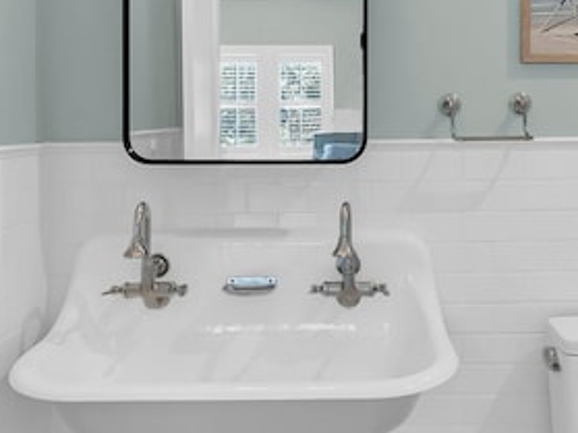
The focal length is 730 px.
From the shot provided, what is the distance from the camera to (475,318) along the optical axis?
1.71m

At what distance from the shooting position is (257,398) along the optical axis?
127 cm

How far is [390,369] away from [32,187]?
2.88 feet

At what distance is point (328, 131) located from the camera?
63.6 inches

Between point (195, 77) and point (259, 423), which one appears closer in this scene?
point (259, 423)

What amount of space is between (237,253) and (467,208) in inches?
21.3

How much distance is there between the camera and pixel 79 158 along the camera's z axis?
1720 mm

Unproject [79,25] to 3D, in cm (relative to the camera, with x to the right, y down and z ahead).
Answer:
(-48, -44, 169)

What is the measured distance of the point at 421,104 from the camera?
1661 mm

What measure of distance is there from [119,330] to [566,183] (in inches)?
42.1

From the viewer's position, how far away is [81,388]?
4.29 ft

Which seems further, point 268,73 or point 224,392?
point 268,73

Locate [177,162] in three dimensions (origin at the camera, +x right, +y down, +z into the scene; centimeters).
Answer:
(-25, -12, 165)

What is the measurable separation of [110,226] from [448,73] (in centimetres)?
86

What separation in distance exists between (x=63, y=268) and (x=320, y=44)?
0.78 metres

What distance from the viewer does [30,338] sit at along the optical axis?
1672mm

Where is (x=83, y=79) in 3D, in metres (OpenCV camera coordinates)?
(-0.47, -0.32, 1.70)

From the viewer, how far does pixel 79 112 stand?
5.61 feet

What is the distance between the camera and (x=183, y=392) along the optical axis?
1280mm

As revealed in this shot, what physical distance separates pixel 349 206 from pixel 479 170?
327 mm

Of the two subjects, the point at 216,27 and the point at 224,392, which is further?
the point at 216,27
